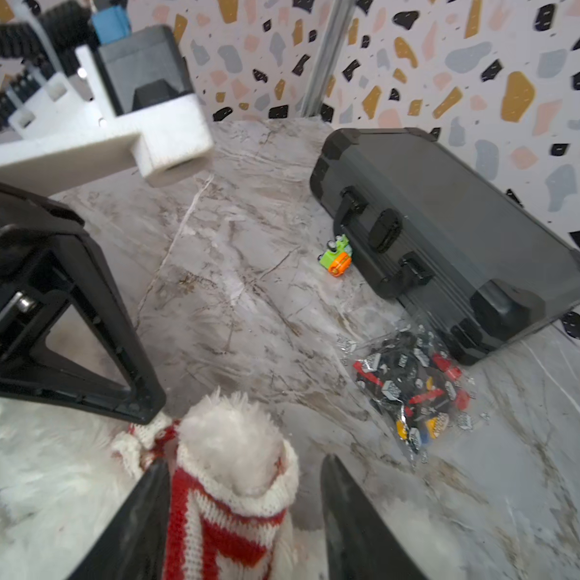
Based on the image, should the gripper go left or right to approach the grey case seen at (x=451, y=250)?
right
Does the gripper lie to the left of the small green-and-orange toy? Yes or no?
yes
